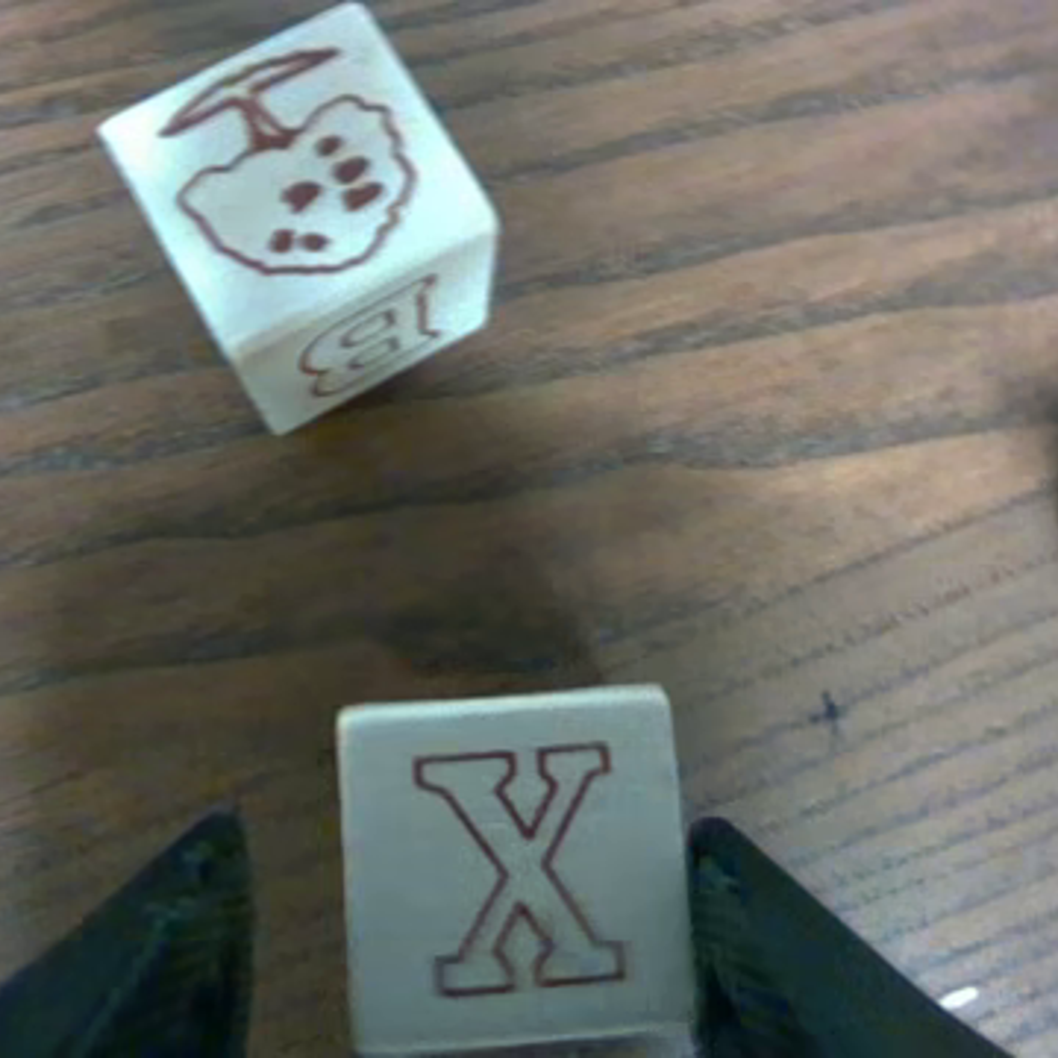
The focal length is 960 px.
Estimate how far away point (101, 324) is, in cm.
12.4
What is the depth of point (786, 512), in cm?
12.2
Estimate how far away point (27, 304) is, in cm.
12.4
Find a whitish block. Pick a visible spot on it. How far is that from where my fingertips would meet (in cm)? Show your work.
Where the fingertips would meet: pixel (456, 869), depth ~ 9.5 cm
Whitish block: pixel (298, 174), depth ~ 9.6 cm
Ahead = object depth - fingertip depth = 9.6 - 9.5 = 0.1 cm
Right of the fingertips ~ -1.6 cm
Down from the fingertips ~ -7.0 cm
Distance = sqrt(ahead**2 + right**2 + down**2) = sqrt(0.1**2 + (-1.6)**2 + (-7.0)**2) = 7.2 cm
